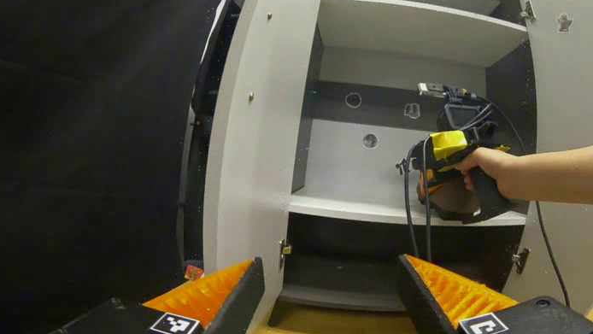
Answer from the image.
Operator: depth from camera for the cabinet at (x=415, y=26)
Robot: Around 49.7cm.
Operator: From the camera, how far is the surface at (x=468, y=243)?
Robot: Depth: 61.9cm.
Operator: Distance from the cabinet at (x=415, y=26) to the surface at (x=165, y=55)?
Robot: Roughly 90.8cm.
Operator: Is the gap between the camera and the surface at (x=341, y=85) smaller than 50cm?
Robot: no
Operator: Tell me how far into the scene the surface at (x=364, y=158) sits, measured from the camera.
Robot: Roughly 68.4cm from the viewpoint.
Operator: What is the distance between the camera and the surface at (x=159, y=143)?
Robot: About 98.7cm from the camera.
